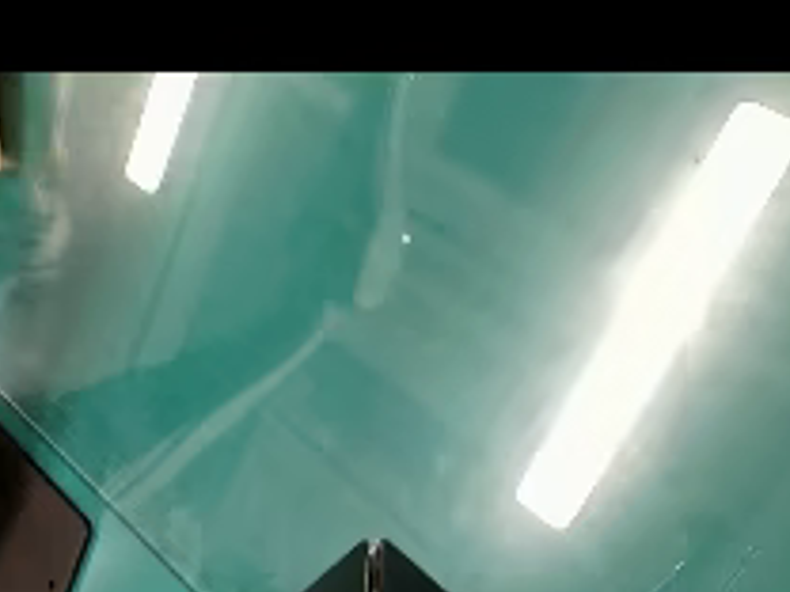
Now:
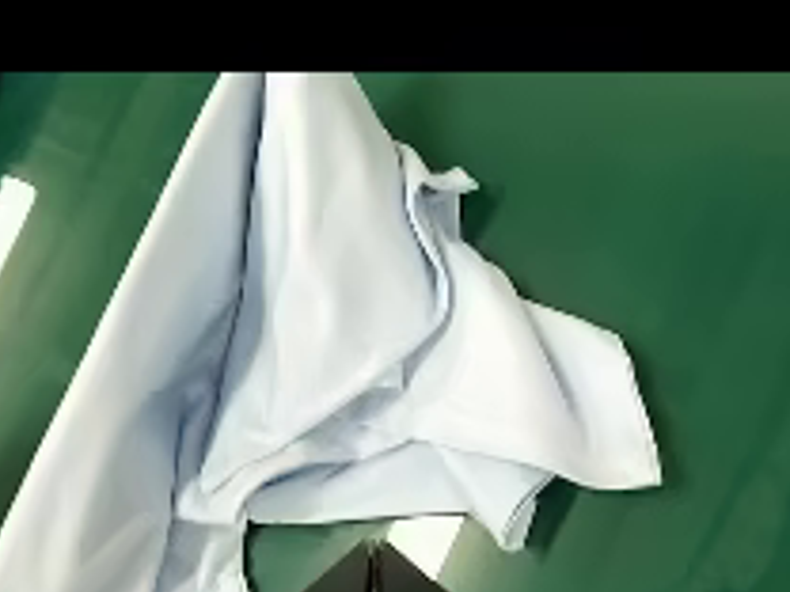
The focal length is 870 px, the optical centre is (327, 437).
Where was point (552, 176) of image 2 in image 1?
out of view
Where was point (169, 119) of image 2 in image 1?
out of view
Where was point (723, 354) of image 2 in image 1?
out of view
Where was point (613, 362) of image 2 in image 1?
out of view
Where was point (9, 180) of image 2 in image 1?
out of view
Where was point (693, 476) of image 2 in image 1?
out of view
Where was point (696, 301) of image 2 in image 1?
out of view
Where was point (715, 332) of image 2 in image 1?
out of view
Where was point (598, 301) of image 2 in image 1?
out of view
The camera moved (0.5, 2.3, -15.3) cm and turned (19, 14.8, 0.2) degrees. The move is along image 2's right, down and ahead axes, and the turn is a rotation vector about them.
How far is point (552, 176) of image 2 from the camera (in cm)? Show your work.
Match in image 1: out of view, so can't triangulate
Depth ≈ 46.8 cm
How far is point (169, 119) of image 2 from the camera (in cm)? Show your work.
Match in image 1: out of view, so can't triangulate
Depth ≈ 57.4 cm
